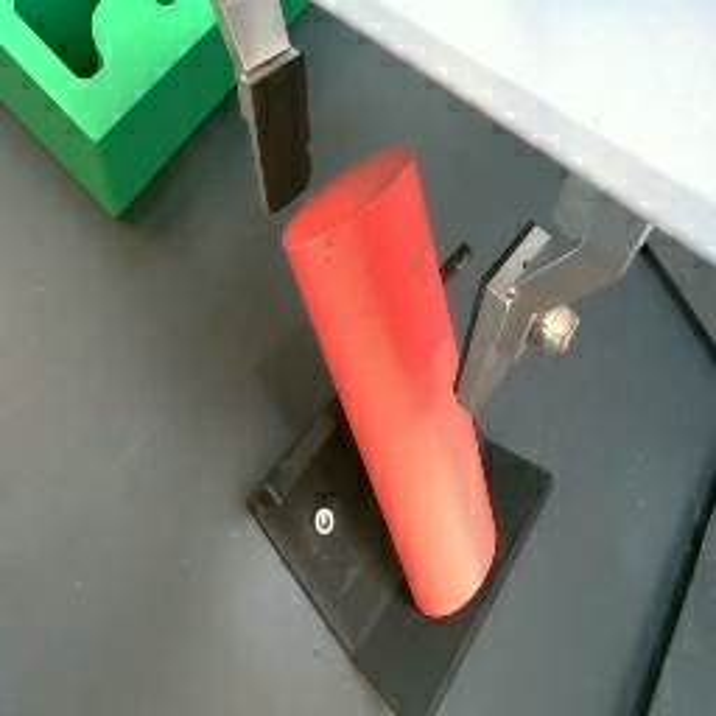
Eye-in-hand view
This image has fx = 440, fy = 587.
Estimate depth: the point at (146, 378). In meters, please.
~0.212 meters
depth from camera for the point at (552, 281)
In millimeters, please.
~97 millimeters
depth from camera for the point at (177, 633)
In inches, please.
~7.6 inches
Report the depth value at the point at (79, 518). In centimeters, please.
~19.1 centimeters
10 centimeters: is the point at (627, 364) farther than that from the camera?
yes
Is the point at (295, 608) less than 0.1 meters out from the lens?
no
